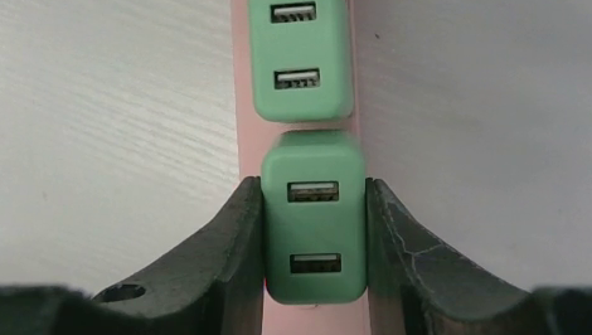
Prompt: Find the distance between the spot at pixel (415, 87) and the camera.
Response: 21.5 centimeters

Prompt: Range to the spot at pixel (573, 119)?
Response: 20.5 centimeters

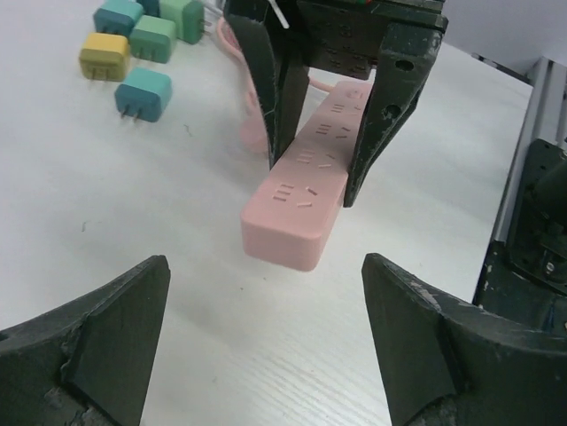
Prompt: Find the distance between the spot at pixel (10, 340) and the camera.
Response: 7.1 centimeters

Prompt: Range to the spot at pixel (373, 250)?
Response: 34.4 centimeters

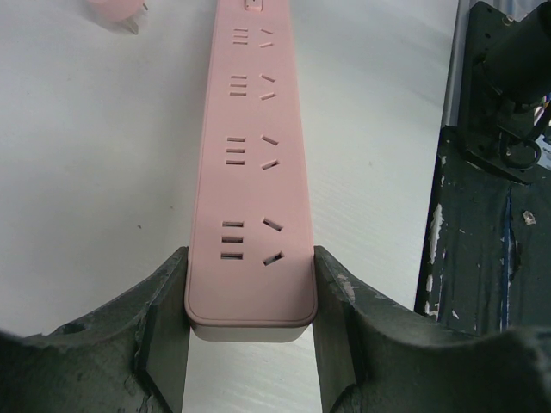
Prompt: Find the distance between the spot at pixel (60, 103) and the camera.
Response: 20.5 centimeters

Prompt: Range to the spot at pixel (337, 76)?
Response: 28.8 centimeters

